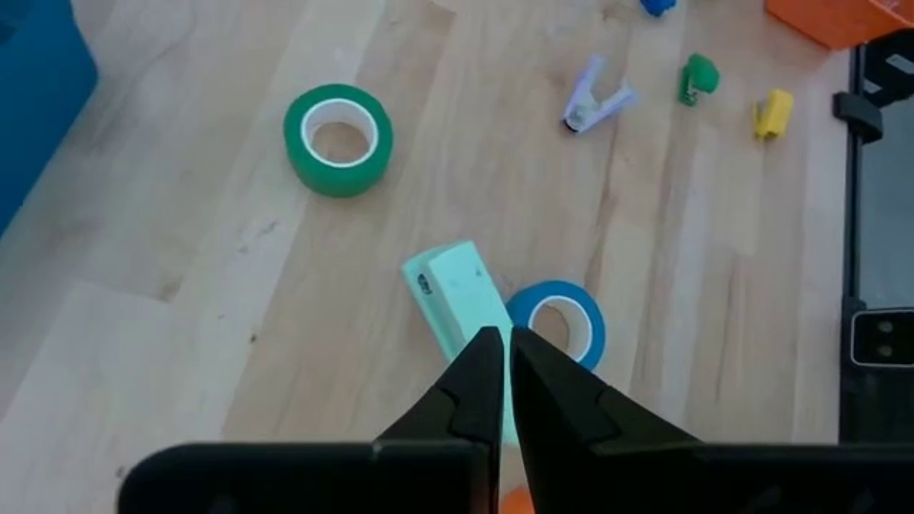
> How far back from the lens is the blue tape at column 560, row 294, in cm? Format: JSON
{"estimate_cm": 28.1}
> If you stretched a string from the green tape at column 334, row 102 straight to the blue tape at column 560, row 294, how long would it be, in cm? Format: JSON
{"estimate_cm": 17.6}
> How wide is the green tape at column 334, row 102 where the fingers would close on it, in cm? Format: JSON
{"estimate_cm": 6.0}
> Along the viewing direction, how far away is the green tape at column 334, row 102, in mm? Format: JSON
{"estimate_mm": 269}
